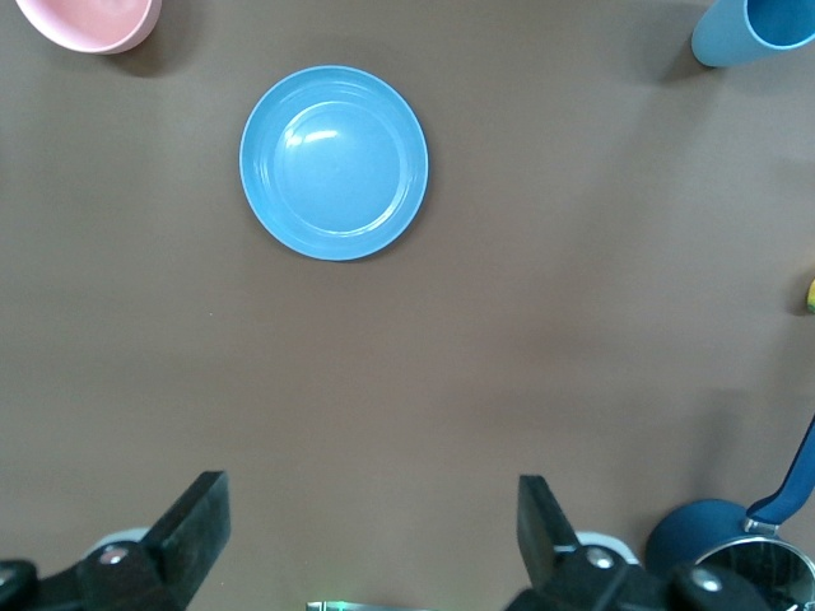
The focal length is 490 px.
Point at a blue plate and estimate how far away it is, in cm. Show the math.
Pixel: (333, 145)
Edges: (333, 66), (333, 260)
Size in pixels = 260 − 66 = 194 px
True size ≈ 20.1 cm
Distance from the camera = focal length × true size ÷ size in pixels = 490 × 20.1 ÷ 194 = 50.8 cm
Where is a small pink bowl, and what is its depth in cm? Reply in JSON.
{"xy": [85, 26], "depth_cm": 50.3}
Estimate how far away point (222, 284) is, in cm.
57.0
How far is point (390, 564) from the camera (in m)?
0.64
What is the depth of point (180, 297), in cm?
57.4
